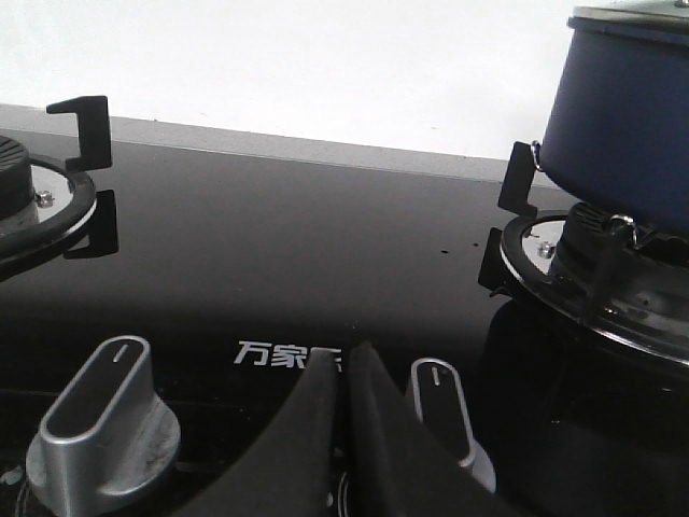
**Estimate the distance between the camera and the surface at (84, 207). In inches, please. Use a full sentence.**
The surface at (84, 207) appears at a camera distance of 12.9 inches.

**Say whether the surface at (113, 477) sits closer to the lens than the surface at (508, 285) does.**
Yep.

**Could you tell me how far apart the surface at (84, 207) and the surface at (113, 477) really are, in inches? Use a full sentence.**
Taking depth into account, the surface at (84, 207) and the surface at (113, 477) are 8.7 inches apart.

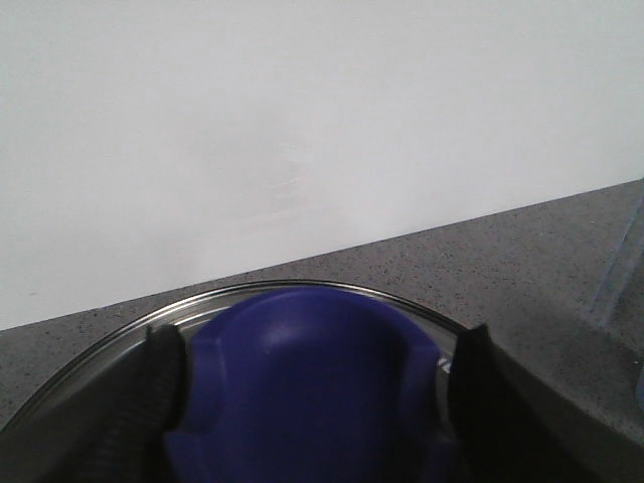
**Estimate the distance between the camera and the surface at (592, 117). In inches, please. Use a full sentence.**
The surface at (592, 117) appears at a camera distance of 20.2 inches.

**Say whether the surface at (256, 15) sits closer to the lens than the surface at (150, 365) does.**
Nope.

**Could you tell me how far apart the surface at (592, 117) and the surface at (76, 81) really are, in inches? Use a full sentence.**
Taking depth into account, the surface at (592, 117) and the surface at (76, 81) are 18.7 inches apart.

